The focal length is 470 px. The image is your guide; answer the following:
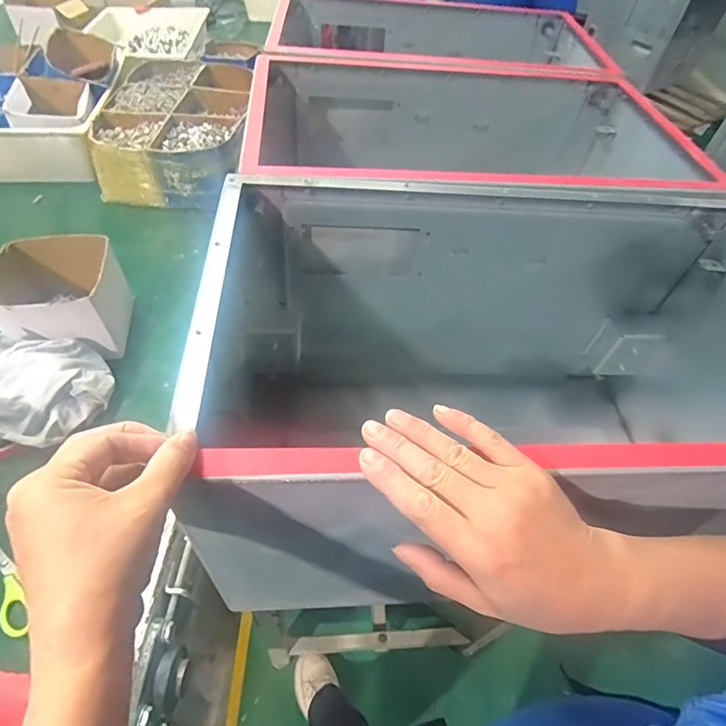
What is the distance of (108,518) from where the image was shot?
197 millimetres

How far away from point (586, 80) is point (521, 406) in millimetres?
493

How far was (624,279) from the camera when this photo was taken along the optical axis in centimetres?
57.7

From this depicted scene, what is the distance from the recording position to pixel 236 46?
1.181 metres

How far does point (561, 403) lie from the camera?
721 mm

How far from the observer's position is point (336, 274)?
0.534 metres

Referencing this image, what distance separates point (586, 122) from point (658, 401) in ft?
1.418

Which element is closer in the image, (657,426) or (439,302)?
(439,302)

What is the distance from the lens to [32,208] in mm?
869

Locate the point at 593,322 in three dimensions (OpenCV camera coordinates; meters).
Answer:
(0.308, -0.055, 0.627)

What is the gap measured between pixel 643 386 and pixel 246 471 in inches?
23.27

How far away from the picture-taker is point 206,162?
2.757 feet

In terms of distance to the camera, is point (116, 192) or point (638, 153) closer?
point (638, 153)

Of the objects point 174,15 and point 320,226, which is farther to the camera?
point 174,15

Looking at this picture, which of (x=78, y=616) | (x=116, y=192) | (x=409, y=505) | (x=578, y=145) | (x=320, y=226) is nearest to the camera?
(x=78, y=616)

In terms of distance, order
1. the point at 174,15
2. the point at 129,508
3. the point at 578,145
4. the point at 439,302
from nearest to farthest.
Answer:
1. the point at 129,508
2. the point at 439,302
3. the point at 578,145
4. the point at 174,15

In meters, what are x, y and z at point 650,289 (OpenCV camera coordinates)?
(0.366, -0.094, 0.597)

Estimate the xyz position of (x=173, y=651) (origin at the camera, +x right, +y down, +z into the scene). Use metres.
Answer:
(-0.188, 0.286, 0.474)

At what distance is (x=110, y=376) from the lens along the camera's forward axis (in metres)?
0.625

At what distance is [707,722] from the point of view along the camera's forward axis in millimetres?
224

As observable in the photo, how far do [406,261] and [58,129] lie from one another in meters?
0.770

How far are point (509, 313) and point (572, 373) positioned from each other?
175 mm

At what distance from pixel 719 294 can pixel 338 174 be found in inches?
17.42
